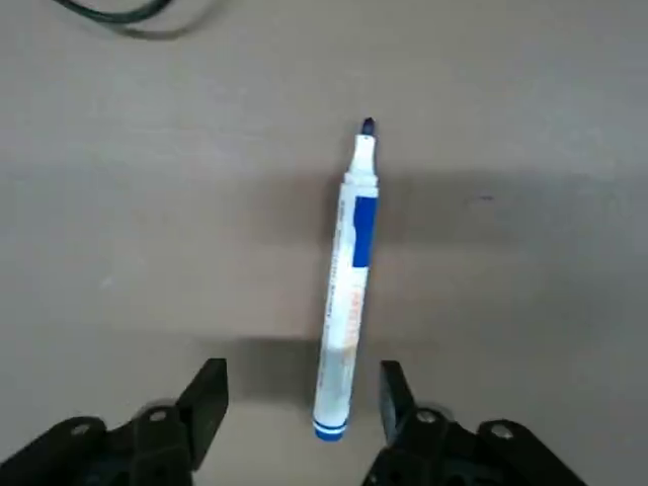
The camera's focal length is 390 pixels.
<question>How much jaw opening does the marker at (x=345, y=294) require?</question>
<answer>0.6 inches</answer>
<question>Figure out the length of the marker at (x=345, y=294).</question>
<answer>5.4 inches</answer>
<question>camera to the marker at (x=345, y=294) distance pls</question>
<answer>6.3 inches</answer>
